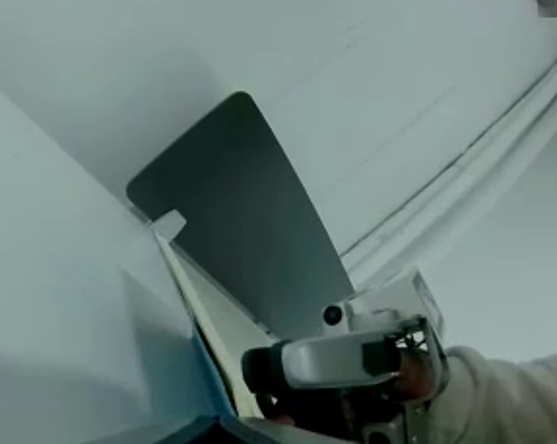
I want to know how far the spot at (443, 136) is from the camera. Use centimeters. -> 94.9 centimeters
Is the spot at (206, 163) nearer to the camera than the spot at (369, 278), or the other way round? -> the spot at (206, 163)
Which has more distance from the camera: the spot at (303, 274) or the spot at (379, 357)? -> the spot at (303, 274)
